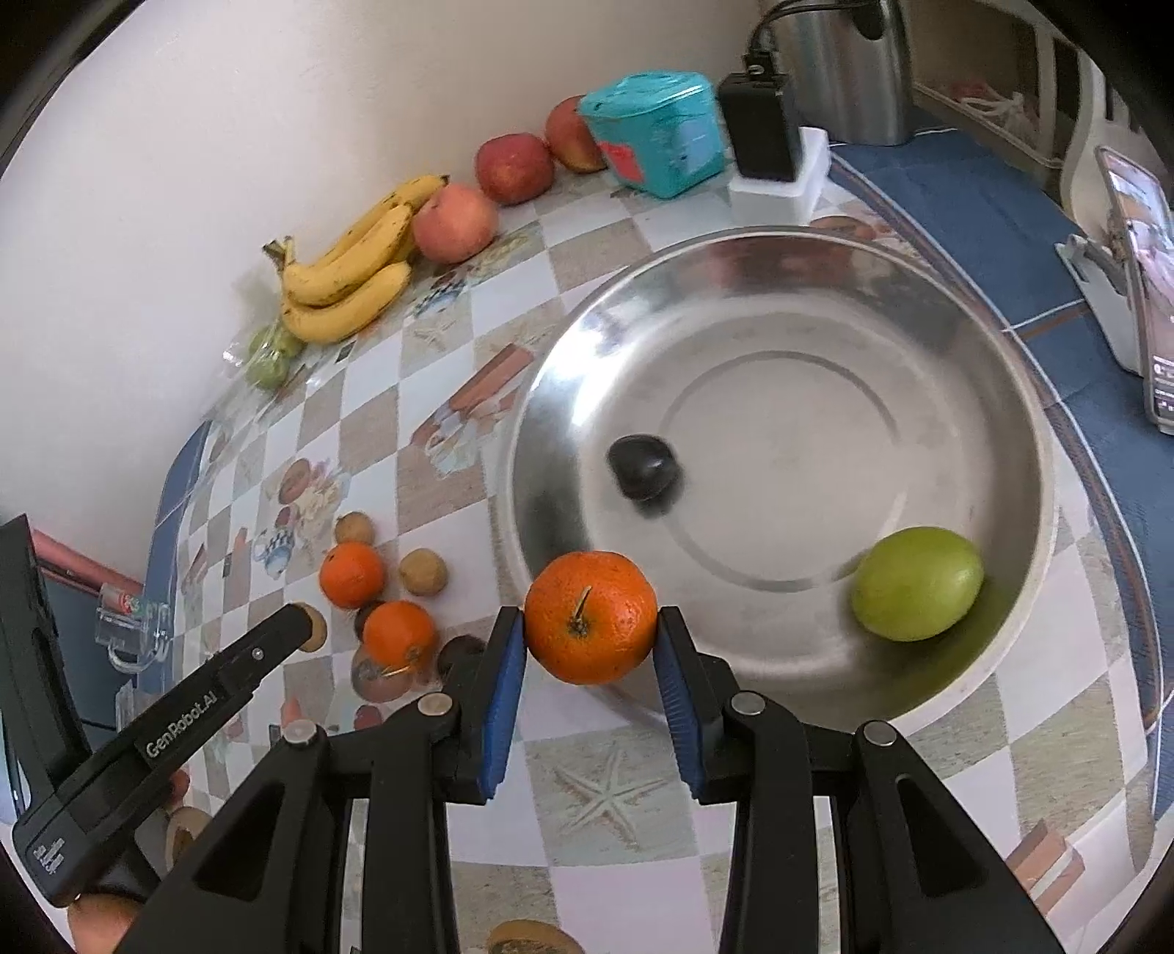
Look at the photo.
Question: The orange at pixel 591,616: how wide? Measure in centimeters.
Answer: 3.4 centimeters

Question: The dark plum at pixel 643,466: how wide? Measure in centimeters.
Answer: 2.6 centimeters

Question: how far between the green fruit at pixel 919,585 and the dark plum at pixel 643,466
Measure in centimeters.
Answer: 11.4 centimeters

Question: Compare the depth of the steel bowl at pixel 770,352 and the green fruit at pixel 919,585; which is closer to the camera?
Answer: The green fruit

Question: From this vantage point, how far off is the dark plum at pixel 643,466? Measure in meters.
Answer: 0.181 meters

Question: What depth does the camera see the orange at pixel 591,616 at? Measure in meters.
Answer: 0.109 meters

